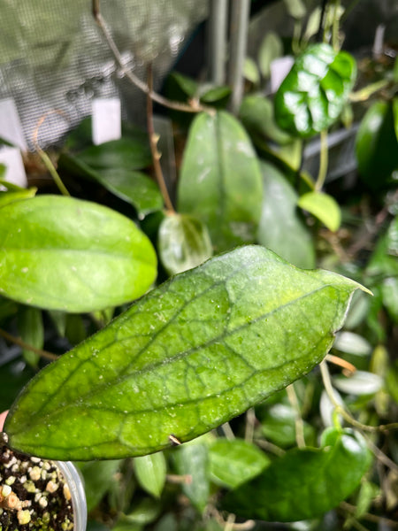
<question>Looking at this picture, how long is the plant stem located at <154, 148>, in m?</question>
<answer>It measures roughly 0.094 m.</answer>
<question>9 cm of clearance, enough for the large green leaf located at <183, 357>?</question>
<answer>Yes.</answer>
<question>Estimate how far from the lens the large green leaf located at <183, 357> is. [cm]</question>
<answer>25.0 cm from the camera.</answer>
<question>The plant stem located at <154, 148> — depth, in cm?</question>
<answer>That's 39.9 cm.</answer>
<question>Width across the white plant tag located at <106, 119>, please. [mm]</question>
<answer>Around 19 mm across.</answer>
